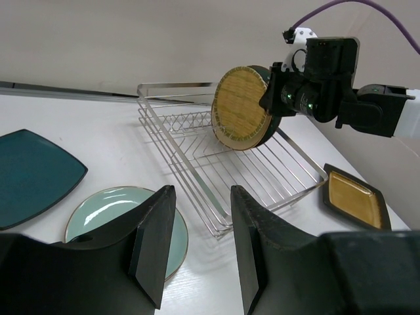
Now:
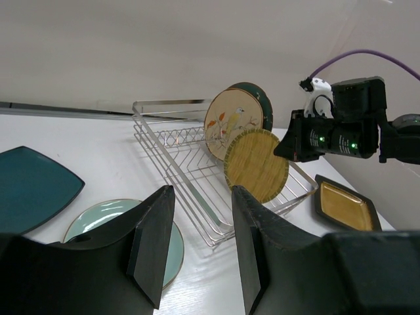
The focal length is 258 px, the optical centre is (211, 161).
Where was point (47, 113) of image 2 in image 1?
[49, 94]
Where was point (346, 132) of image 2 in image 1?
moved
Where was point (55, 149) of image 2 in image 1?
[57, 132]
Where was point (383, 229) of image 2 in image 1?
[391, 222]
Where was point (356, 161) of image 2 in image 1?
[367, 151]
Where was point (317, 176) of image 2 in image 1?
[326, 165]
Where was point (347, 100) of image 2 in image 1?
moved
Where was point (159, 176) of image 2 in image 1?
[164, 162]
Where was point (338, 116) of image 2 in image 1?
moved
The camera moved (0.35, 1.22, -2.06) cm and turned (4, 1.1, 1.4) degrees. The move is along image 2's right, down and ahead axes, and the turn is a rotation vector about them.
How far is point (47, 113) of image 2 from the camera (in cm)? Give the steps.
In image 1: (49, 94)
Lens distortion: small
Corrected for the turn = (49, 94) rotated by (-4, -1.1, -1.4) degrees = (43, 116)
Parallax in x = 43 - 47 = -4 px, too small to triangulate
Depth ≈ 65.7 cm
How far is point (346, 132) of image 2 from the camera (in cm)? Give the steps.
In image 1: it moved, so can't triangulate
Depth ≈ 40.6 cm
